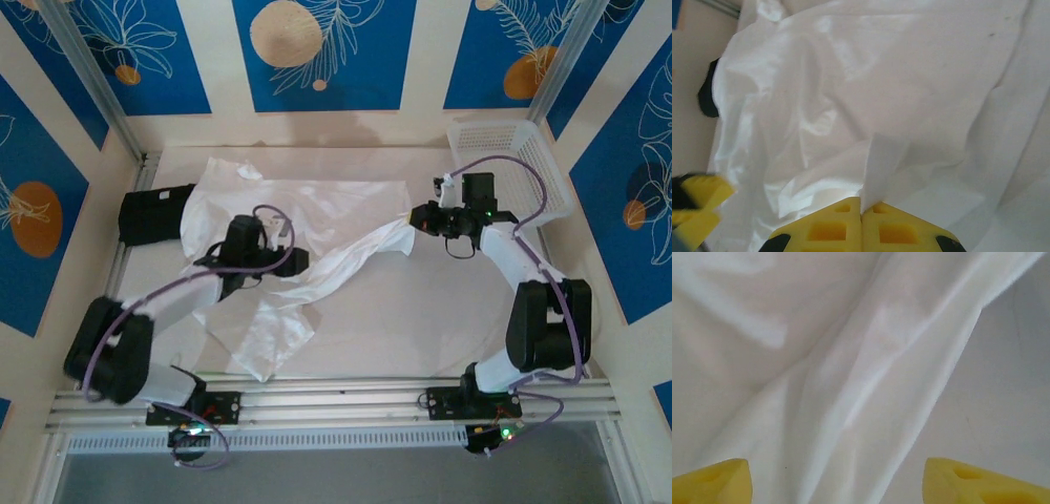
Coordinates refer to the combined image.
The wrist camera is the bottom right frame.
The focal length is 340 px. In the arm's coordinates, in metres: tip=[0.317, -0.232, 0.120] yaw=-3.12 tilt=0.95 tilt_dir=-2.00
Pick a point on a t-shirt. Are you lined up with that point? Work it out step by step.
T-shirt: pixel (900, 342)
Where the gripper would land if it went straight down: (736, 479)
Offset right in the picture ≈ 0.070 m
Offset up in the picture ≈ 0.071 m
Picture right, in the arm's axes = (cos(yaw), sin(yaw)) = (cos(-3.12), sin(-3.12)) = (-1.000, -0.022)
Picture up, in the arm's axes = (-sin(yaw), cos(yaw)) = (0.022, -1.000)
Move = offset right * picture right + offset up * picture up = 0.070 * (-1.000, -0.022) + 0.071 * (0.022, -1.000) = (-0.068, -0.073) m
Goal = tip + move = (0.317, -0.232) + (-0.068, -0.073) = (0.249, -0.305) m
Distance to move = sqrt((-0.068)^2 + (-0.073)^2) = 0.100 m
Lined up (within 0.02 m)? 0.100 >= 0.02, so no
